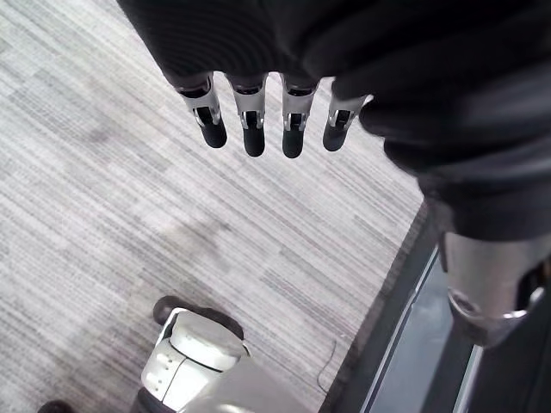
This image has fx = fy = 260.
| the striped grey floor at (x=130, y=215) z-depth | 56 cm |
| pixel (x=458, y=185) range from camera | 6 cm |
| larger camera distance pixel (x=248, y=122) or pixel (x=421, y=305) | pixel (x=421, y=305) |
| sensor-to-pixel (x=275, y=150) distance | 68 cm |
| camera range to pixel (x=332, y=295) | 63 cm |
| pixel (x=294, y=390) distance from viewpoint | 56 cm |
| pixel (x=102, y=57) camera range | 61 cm |
